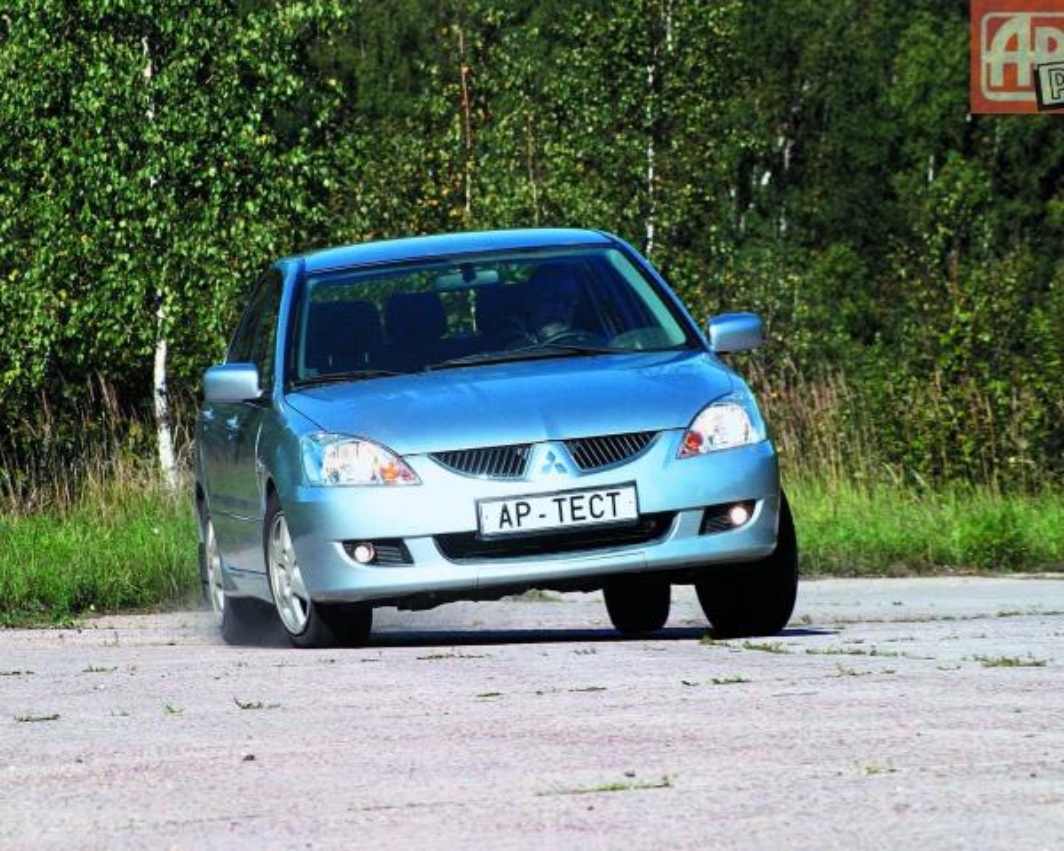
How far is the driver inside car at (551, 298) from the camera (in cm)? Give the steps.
Endpoints: (552, 263), (552, 341)
Physical size: about 30.2 cm
Apparent size = 341 - 263 = 78 px
Focal length: about 5290 px
Distance = focal length * physical size / apparent size = 5290 * 30.2 / 78 = 2048.2 cm
